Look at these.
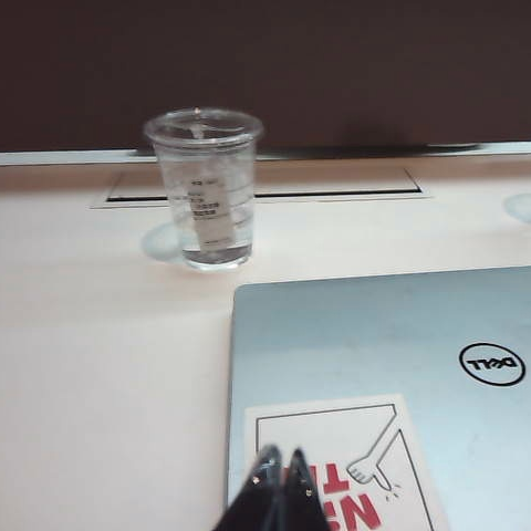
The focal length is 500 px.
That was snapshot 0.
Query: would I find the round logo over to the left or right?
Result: Right.
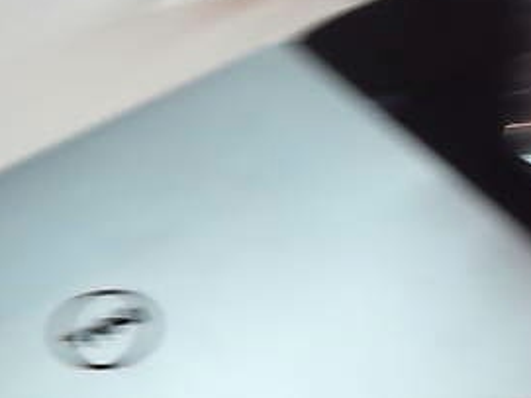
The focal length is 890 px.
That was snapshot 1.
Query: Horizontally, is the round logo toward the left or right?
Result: Left.
